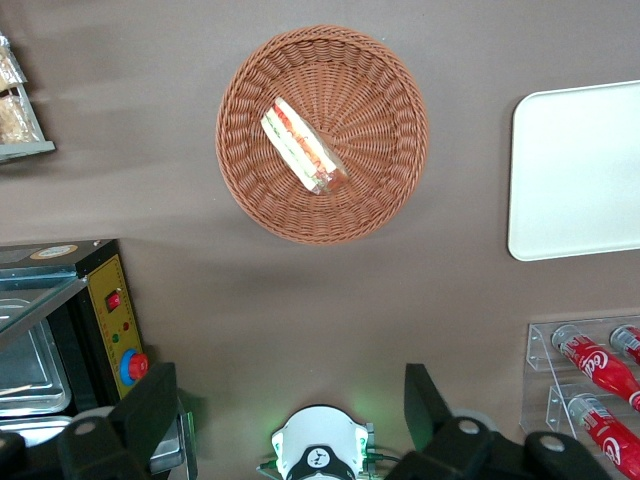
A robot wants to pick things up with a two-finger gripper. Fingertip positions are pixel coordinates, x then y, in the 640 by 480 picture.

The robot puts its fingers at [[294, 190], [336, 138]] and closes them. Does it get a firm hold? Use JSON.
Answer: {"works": true}

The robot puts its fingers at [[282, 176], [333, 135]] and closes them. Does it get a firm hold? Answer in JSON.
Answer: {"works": true}

